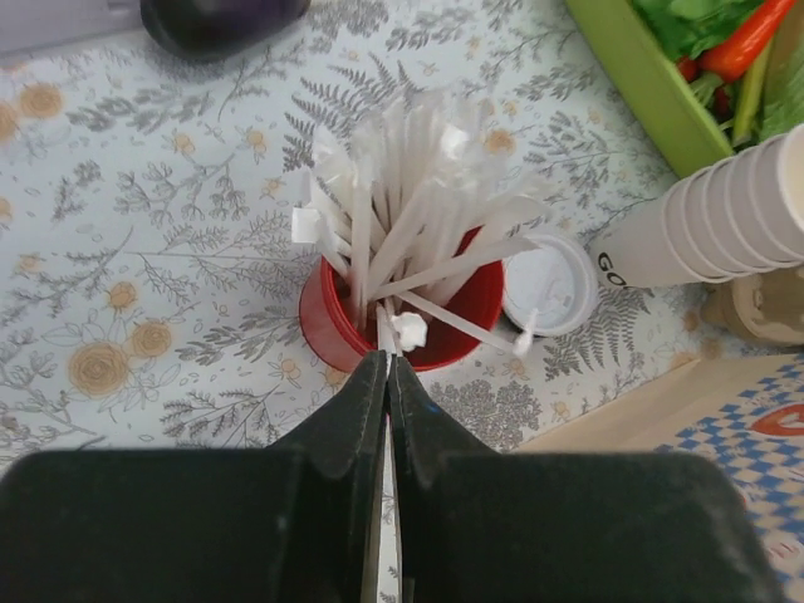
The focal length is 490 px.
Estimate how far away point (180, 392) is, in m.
0.370
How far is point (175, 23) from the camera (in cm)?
35.6
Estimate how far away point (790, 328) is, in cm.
46.5
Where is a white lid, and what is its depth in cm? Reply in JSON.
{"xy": [550, 279], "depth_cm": 43.7}
